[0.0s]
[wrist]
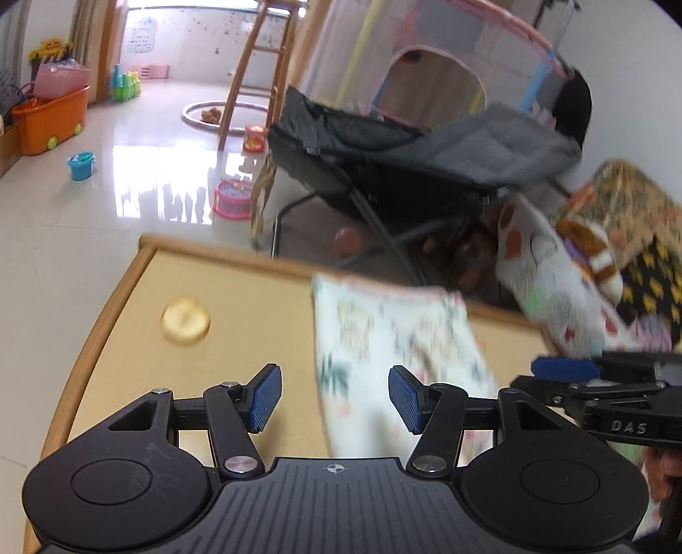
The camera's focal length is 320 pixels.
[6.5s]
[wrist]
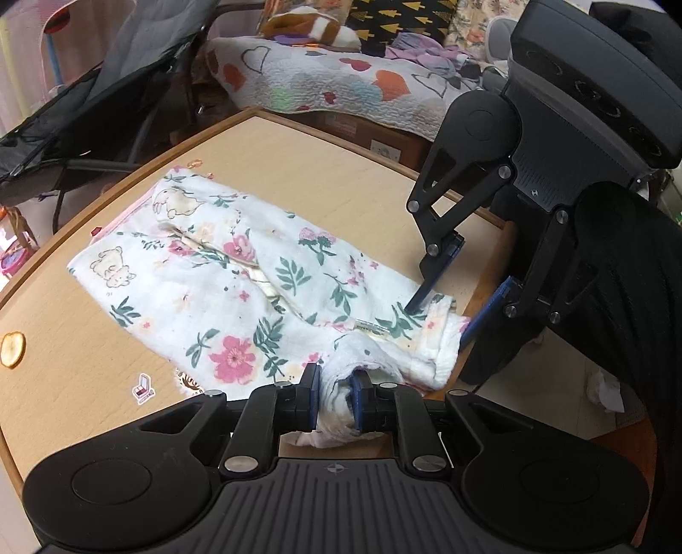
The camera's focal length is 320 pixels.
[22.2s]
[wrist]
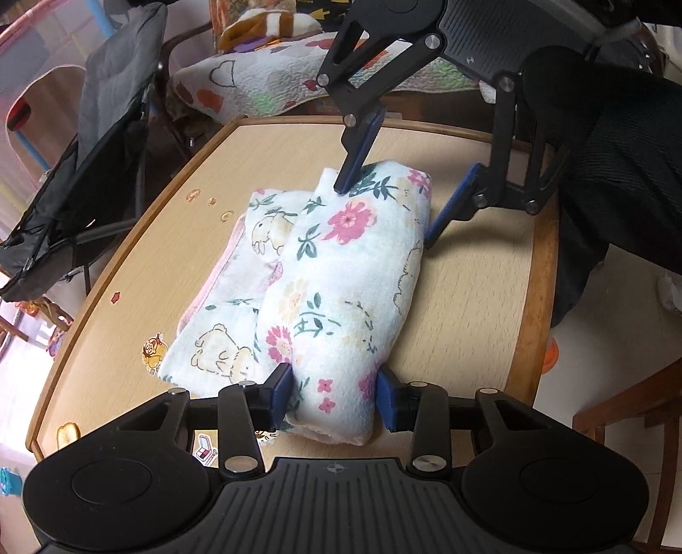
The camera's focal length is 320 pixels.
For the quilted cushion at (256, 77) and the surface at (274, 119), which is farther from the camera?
the quilted cushion at (256, 77)
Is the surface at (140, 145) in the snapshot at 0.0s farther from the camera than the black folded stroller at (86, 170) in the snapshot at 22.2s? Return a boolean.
true
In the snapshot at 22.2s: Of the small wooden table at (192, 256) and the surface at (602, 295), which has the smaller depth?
the small wooden table at (192, 256)
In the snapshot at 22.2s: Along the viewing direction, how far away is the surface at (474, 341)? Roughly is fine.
approximately 17 cm
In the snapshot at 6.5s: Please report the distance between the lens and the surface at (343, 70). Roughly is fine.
approximately 75 cm
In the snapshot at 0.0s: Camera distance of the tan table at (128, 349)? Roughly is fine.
approximately 20 cm
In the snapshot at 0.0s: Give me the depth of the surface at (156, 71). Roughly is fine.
approximately 265 cm
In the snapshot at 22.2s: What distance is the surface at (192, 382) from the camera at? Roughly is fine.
approximately 18 cm
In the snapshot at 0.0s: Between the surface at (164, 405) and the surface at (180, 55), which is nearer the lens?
the surface at (164, 405)
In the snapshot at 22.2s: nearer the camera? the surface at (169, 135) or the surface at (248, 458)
the surface at (248, 458)
